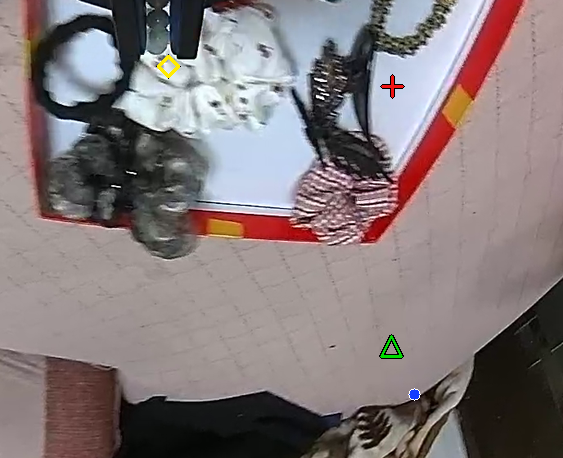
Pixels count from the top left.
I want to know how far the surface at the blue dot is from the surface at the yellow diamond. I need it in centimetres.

75.7

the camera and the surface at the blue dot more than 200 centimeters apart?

No.

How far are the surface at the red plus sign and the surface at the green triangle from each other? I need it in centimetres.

43.5

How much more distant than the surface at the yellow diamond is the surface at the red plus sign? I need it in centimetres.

7.8

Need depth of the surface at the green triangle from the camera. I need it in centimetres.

66.2

